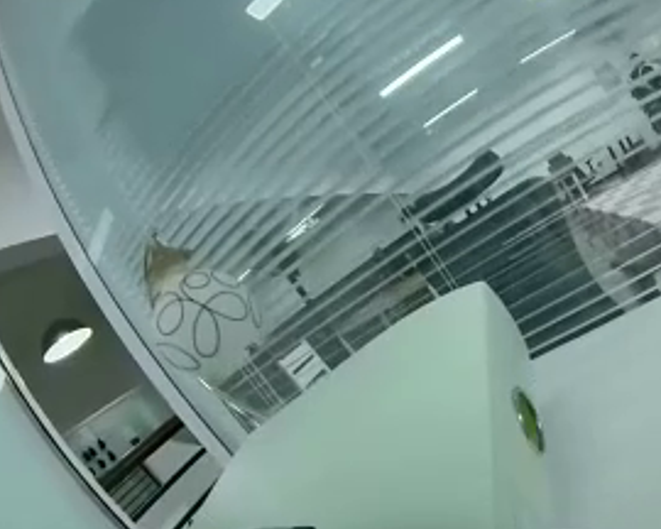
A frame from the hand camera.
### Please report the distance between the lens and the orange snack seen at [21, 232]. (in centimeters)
This image doesn't seem to have an orange snack in it.

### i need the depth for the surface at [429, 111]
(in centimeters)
41.2 centimetres

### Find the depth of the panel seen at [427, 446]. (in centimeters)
7.9 centimetres

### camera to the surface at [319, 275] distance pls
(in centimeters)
51.0 centimetres

